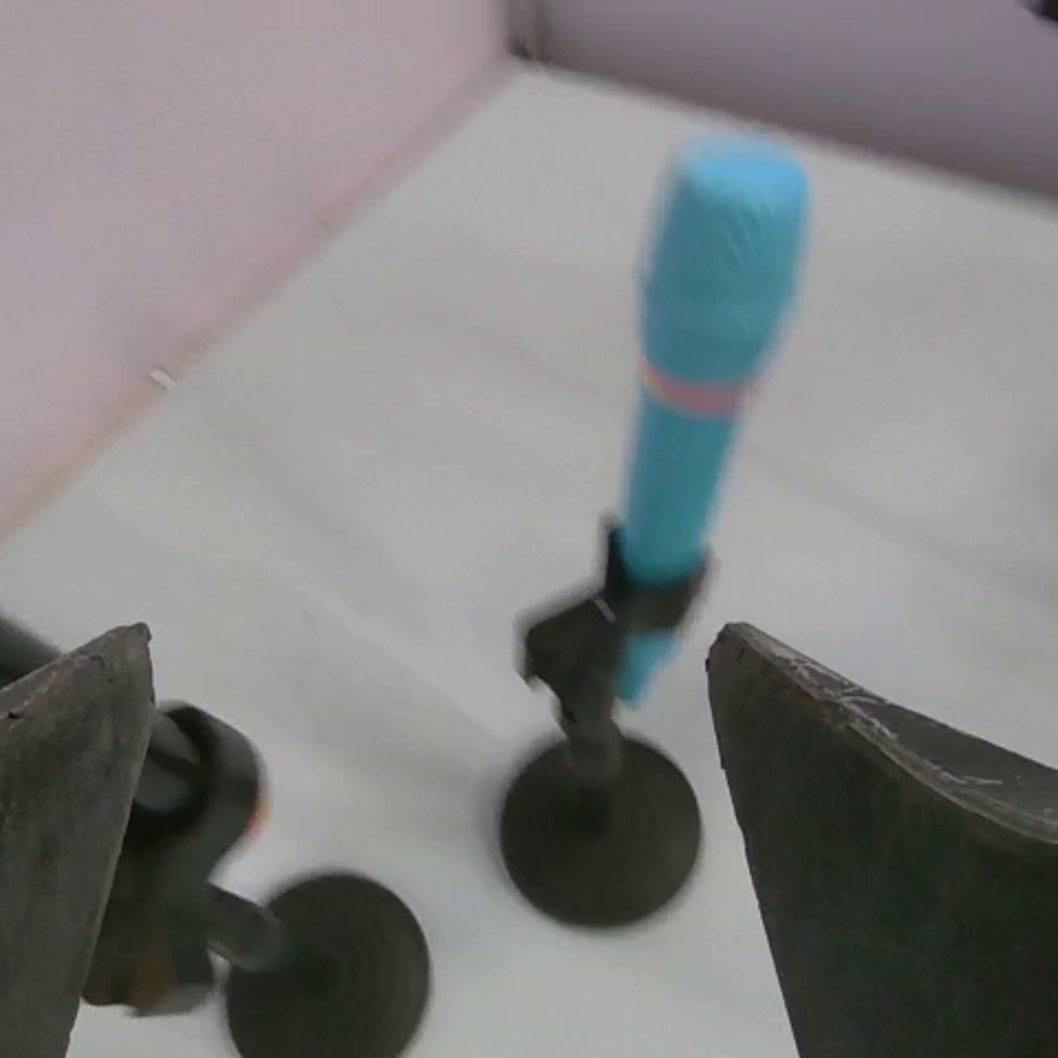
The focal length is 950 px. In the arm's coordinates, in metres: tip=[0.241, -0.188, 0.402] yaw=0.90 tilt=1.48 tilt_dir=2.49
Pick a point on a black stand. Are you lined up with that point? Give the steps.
Black stand: pixel (598, 825)
Spot straight below the gripper: (585, 1013)
Error right in the picture: about 0.015 m
Error up in the picture: about 0.090 m
Picture right, in the arm's axes = (cos(yaw), sin(yaw)) = (cos(0.90), sin(0.90)) = (0.622, 0.783)
Picture up, in the arm's axes = (-sin(yaw), cos(yaw)) = (-0.783, 0.622)
Move = error right * picture right + error up * picture up = 0.015 * (0.622, 0.783) + 0.090 * (-0.783, 0.622) = (-0.061, 0.068) m
Target = tip + move = (0.241, -0.188) + (-0.061, 0.068) = (0.180, -0.120) m
Distance to move = sqrt((-0.061)^2 + 0.068^2) = 0.091 m
Lined up (within 0.02 m)? 0.091 >= 0.02, so no
